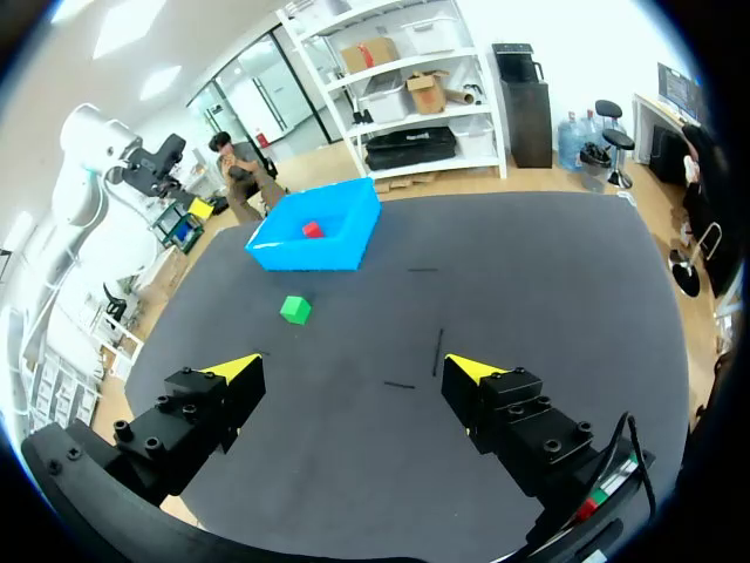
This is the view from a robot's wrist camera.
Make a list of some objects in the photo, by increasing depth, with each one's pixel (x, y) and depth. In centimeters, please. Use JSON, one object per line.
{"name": "green cube", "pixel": [295, 310], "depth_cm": 35.0}
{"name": "red cube", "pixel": [312, 230], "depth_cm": 45.9}
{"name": "blue box", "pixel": [347, 212], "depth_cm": 50.2}
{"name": "brown cardboard box", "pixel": [427, 90], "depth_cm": 117.2}
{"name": "white metal shelf", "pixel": [454, 109], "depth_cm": 124.1}
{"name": "clear plastic bin", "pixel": [386, 96], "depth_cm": 128.8}
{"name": "clear plastic bin", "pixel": [475, 136], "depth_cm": 136.4}
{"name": "white metal shelf", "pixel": [457, 162], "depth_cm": 157.0}
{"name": "black bag", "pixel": [395, 149], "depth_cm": 171.7}

